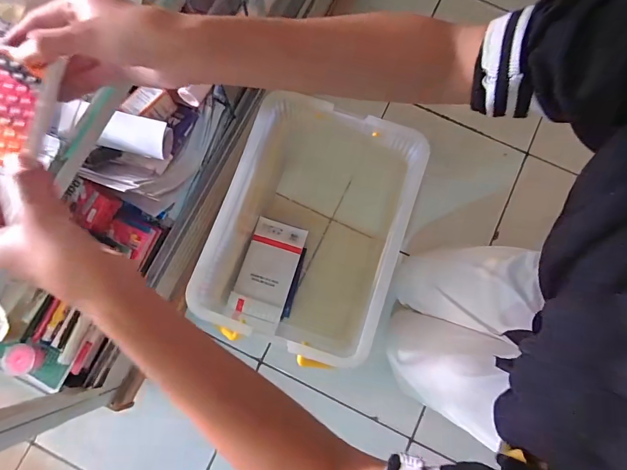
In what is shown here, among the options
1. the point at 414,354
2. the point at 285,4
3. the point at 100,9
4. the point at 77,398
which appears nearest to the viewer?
the point at 100,9

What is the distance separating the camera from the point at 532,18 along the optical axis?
25.3 centimetres

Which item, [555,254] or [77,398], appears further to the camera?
[77,398]

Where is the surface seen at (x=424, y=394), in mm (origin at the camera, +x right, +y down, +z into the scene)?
(173, 250, 606)

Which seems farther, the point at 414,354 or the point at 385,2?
the point at 385,2

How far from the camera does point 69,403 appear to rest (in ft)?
1.538

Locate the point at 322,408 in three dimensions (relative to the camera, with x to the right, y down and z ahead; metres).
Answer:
(0.016, 0.308, 0.688)

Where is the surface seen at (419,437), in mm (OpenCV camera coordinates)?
(186, 356, 682)

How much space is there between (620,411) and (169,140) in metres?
0.552

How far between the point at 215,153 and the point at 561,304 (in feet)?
1.584

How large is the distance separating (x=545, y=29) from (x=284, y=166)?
537 millimetres

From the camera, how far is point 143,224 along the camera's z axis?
570 mm

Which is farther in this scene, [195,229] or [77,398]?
[195,229]

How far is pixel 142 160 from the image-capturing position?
55.9 centimetres

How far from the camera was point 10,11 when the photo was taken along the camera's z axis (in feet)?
1.737

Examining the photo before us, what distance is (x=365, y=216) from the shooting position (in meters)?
0.748

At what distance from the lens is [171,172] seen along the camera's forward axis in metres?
0.570

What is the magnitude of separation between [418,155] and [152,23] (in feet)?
1.313

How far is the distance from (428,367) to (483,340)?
92 mm

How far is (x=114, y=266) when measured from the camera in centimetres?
25.6

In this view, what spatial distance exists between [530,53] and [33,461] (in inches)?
35.90

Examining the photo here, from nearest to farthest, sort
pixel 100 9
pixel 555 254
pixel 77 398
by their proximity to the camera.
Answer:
pixel 100 9, pixel 555 254, pixel 77 398

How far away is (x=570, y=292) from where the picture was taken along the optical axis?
28.3 centimetres
